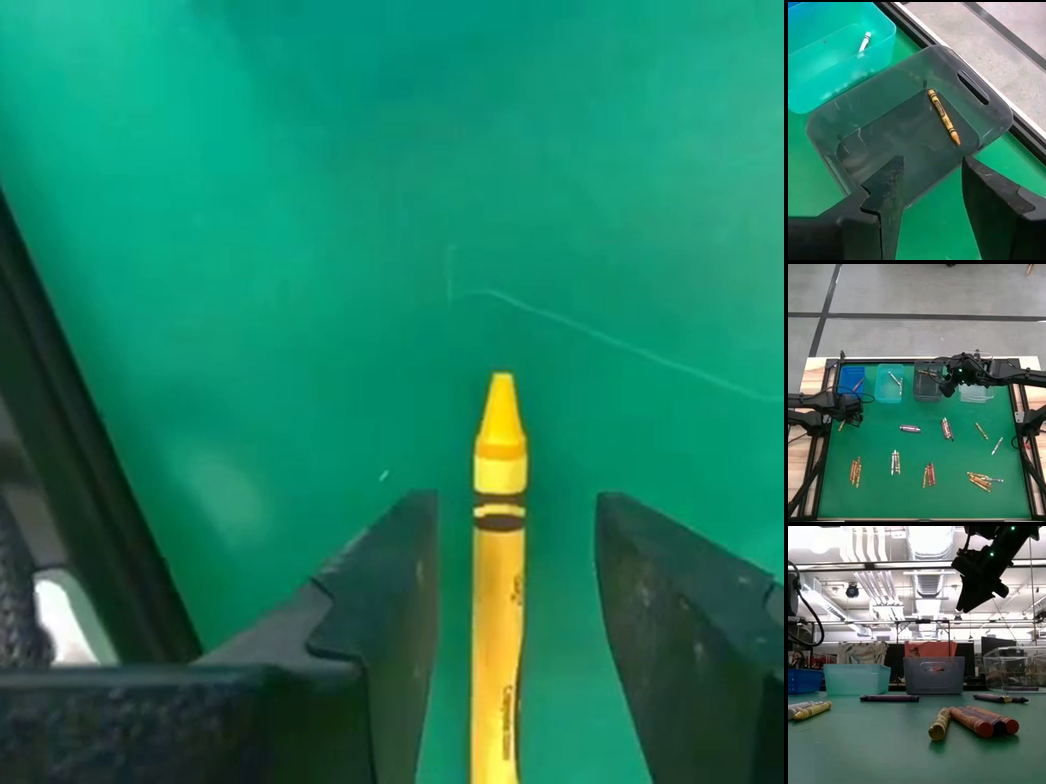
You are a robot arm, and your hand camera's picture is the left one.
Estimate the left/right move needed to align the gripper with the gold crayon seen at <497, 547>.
left by 0.003 m
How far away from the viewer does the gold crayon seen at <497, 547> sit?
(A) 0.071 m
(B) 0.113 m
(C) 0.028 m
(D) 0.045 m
(B) 0.113 m
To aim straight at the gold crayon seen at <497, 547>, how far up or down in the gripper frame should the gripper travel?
down by 0.006 m
